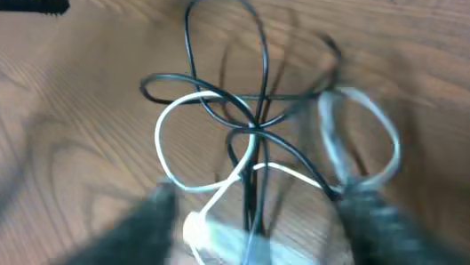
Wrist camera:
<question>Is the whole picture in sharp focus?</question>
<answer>No, the middle is fairly clear but the bottom and the outer parts are quite blurry.</answer>
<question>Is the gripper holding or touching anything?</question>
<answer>I can't tell for sure, because the dark shapes at the bottom edge are too blurry to show whether they are gripping the cables.</answer>
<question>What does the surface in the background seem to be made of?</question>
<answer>It looks like wood, with a visible brown grain.</answer>
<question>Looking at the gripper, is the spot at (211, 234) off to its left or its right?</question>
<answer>left</answer>
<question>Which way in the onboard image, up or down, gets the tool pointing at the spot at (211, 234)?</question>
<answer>down</answer>
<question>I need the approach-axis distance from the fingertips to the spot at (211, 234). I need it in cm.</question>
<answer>9.7 cm</answer>
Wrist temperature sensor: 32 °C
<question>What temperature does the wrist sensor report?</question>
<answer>The wrist sensor reports 32 °C.</answer>
